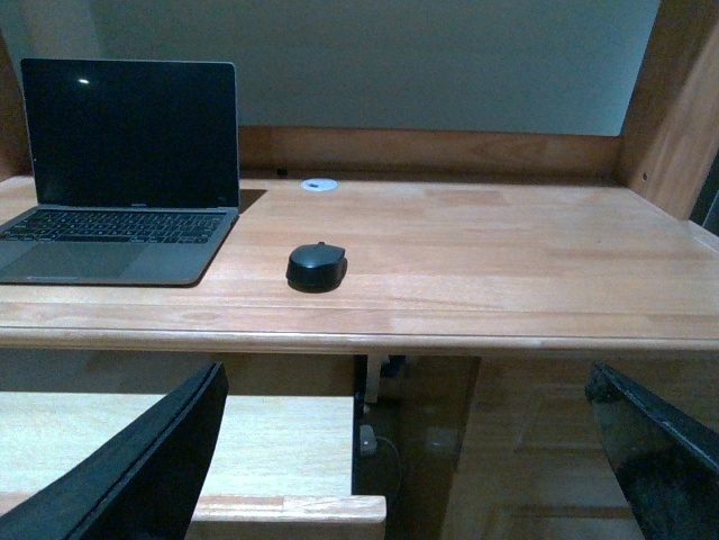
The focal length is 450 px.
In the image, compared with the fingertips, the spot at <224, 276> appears higher.
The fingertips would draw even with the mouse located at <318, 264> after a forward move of 31.6 cm.
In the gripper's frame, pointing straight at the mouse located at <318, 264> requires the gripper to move down.
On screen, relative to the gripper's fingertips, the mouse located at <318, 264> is higher.
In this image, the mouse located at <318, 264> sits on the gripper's left.
